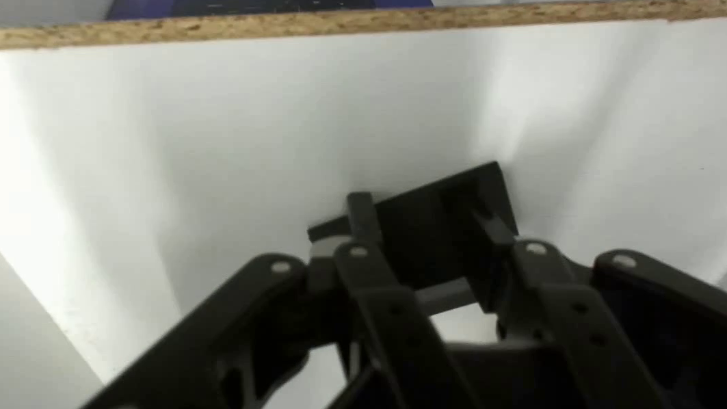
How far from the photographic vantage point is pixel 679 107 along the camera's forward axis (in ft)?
0.543

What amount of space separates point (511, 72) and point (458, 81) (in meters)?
0.016

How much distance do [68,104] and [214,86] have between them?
44 mm

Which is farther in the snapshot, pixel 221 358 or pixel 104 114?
pixel 104 114

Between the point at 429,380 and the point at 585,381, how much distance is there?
25mm

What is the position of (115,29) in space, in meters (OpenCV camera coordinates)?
(-0.070, -0.049, 0.140)

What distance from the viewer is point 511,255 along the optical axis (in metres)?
0.123

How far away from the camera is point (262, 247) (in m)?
0.186

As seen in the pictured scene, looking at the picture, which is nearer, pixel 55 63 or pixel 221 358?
pixel 221 358

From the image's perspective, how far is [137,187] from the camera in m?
0.166

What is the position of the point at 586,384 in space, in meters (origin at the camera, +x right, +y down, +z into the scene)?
(0.035, 0.028, 0.079)

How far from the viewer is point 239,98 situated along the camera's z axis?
0.149 metres

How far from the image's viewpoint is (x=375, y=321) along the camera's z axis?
0.091m

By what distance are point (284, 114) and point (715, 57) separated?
129 millimetres

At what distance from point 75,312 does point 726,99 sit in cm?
24.9

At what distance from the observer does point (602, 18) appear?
5.77 inches

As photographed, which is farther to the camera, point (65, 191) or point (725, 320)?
point (65, 191)

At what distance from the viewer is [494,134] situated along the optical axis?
165mm

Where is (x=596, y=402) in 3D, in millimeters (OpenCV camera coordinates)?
(34, 29, 75)

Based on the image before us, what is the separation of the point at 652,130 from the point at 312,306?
129 mm

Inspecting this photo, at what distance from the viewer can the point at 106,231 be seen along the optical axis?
0.580ft
